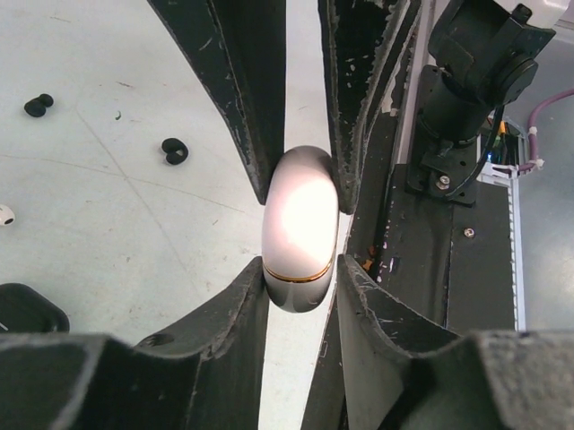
The distance from the camera to point 154,103 is 41.1 cm.
Of point 104,25 and point 447,220, the one nearer the lens is point 447,220.
Point 154,103 lies at a distance from point 104,25 of about 14.7 cm.
Point 59,404 lies at roughly 3.2 cm from the camera.
Relative to the camera, point 47,90 sits at a depth of 40.8 cm.
The 3D distance between point 22,308 and point 59,404 comes to 29.1 cm.
